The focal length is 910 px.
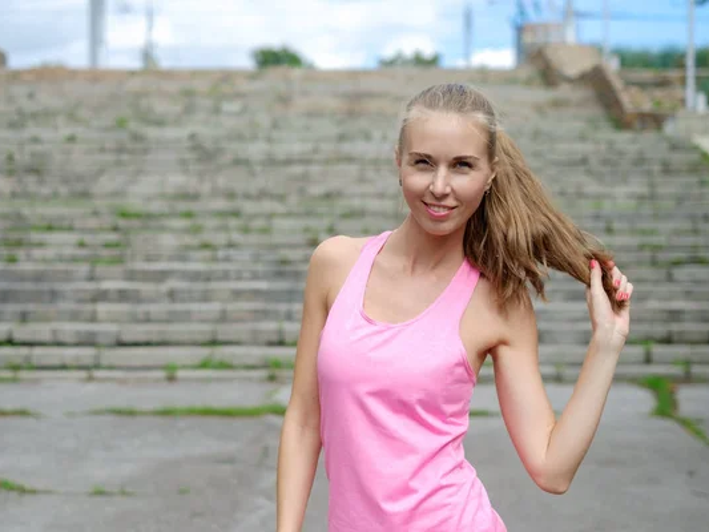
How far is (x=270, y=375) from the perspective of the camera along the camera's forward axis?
23.9 ft

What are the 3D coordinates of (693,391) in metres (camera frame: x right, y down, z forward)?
(2.56, 0.95, 6.92)

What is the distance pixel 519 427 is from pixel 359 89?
53.5 ft

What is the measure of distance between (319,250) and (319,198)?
897 centimetres

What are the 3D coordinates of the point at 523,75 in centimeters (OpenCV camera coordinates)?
(365, -413, 1976)

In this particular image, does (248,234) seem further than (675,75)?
No

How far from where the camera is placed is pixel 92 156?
12345mm

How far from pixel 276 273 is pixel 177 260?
107 centimetres

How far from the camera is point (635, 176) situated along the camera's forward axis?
11398 mm

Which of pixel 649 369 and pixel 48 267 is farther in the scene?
pixel 48 267

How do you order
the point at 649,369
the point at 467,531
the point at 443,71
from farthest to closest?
the point at 443,71
the point at 649,369
the point at 467,531

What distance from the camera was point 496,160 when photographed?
5.81 feet

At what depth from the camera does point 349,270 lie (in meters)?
1.85

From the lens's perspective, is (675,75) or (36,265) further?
(675,75)

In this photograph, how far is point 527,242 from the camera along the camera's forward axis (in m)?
1.80

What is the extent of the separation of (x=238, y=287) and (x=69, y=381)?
70.5 inches

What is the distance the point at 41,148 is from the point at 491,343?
11835 mm

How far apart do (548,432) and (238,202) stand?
29.5ft

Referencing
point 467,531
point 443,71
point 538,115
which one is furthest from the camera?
point 443,71

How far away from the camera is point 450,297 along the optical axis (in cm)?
177

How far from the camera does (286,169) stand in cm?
1169

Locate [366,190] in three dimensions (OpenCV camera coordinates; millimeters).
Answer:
(144, -904, 10971)

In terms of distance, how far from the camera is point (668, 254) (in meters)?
8.91
